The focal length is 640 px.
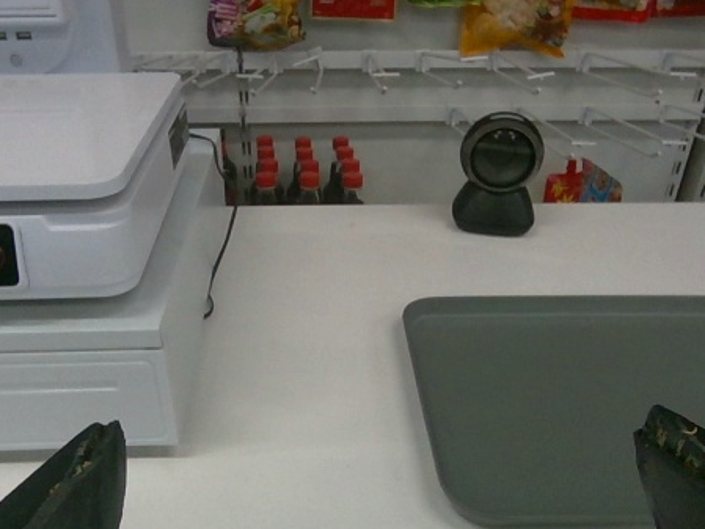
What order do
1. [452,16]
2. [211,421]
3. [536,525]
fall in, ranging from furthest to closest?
[452,16]
[211,421]
[536,525]

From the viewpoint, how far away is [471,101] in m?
1.211

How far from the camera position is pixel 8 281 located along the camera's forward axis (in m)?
0.347

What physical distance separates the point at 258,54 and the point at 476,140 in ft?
1.794

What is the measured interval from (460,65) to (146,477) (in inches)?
38.13

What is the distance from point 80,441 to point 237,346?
458mm

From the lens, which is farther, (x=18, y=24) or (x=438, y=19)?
(x=438, y=19)

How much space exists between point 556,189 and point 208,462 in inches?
39.73

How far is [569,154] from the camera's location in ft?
4.199

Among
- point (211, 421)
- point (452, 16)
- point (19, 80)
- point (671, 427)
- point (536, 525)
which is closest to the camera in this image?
point (671, 427)

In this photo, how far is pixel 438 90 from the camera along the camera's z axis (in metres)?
1.196

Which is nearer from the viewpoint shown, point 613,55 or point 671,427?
point 671,427

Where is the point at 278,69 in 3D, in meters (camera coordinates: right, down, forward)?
(-0.131, -0.343, 1.137)

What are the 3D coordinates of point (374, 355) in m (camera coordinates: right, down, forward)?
(0.018, 0.077, 0.535)

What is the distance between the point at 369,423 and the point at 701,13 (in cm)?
105.3

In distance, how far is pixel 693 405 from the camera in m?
0.485

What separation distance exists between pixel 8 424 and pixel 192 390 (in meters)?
0.125

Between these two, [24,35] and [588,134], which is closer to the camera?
[24,35]

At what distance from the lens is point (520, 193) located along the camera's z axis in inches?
29.46

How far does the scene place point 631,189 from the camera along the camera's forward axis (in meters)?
1.331

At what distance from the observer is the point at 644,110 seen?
4.107ft

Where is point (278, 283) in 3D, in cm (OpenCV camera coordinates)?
(-7.4, 1.9, 63.9)

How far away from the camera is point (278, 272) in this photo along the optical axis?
25.98 inches
